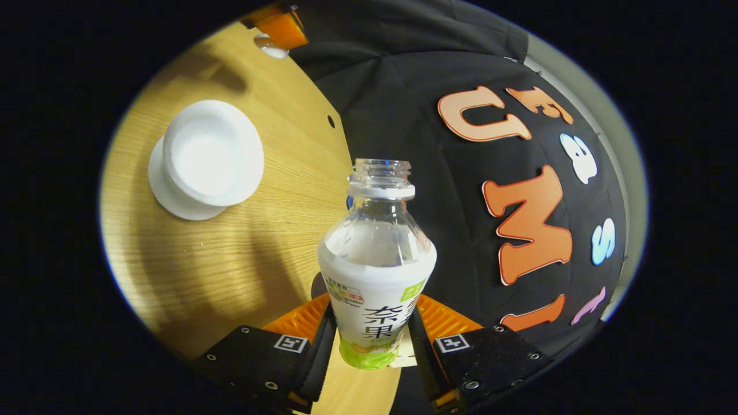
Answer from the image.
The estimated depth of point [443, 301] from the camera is 46 cm.
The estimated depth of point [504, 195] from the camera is 42 cm.
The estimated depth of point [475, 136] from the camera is 46 cm.
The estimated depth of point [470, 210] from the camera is 46 cm.
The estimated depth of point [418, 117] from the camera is 53 cm.
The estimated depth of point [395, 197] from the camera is 8 cm.
